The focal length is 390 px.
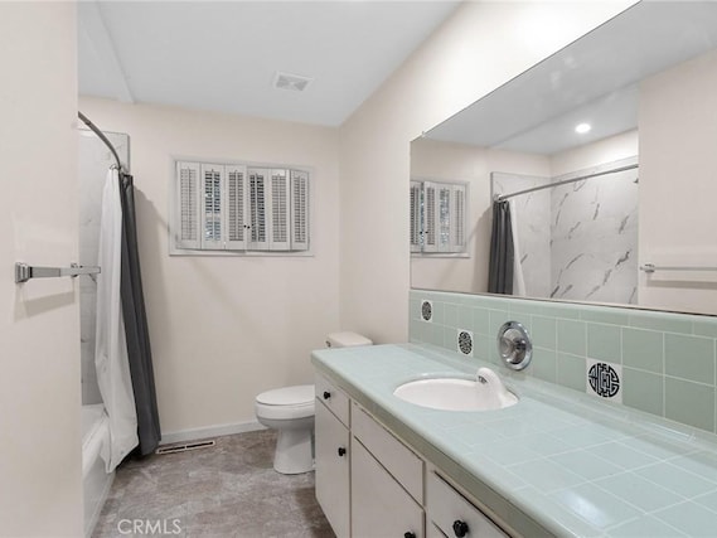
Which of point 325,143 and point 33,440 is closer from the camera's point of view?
point 33,440

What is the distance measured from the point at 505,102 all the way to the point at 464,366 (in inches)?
43.2

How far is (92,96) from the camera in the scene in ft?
8.74

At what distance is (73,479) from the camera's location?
1.29 m

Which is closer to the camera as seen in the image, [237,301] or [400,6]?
[400,6]

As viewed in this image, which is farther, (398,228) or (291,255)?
(291,255)

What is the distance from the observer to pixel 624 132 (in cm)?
114

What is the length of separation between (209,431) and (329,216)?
6.30ft

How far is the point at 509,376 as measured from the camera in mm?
1461

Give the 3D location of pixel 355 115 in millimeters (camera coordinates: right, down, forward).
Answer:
(-19, -1163, 2950)

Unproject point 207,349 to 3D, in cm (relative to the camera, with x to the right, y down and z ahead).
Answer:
(-114, 61, 296)

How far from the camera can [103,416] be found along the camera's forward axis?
2400 mm

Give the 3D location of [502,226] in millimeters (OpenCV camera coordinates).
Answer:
(607, -181, 1640)

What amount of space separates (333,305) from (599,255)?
7.65ft

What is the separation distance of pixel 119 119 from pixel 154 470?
236 centimetres

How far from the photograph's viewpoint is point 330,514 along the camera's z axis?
1717 millimetres

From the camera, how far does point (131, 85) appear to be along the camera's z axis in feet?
8.25

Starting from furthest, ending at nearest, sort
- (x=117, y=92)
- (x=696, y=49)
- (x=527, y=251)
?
(x=117, y=92) > (x=527, y=251) > (x=696, y=49)

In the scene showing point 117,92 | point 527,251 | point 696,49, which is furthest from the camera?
point 117,92

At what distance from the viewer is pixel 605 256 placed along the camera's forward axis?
1.21 metres

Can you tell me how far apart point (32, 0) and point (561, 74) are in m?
1.54

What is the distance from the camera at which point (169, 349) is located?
287 centimetres

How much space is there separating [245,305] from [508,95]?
7.67 feet
